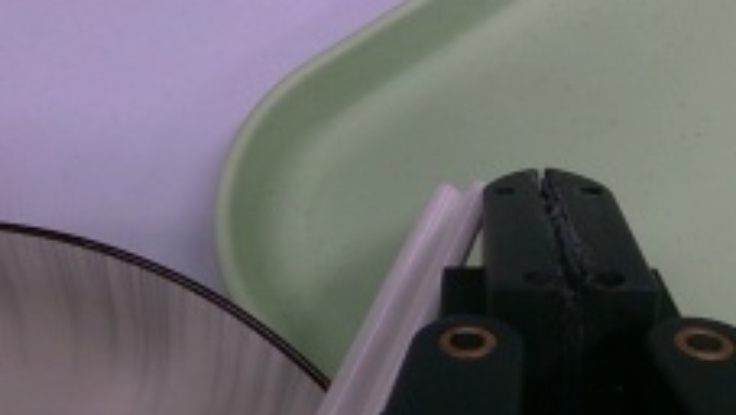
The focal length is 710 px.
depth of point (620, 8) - 6 in
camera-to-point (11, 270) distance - 4 in
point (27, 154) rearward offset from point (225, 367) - 2 in
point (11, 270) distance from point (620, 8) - 5 in
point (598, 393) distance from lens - 3 in
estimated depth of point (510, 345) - 3 in
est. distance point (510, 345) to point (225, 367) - 2 in
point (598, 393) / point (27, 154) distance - 5 in
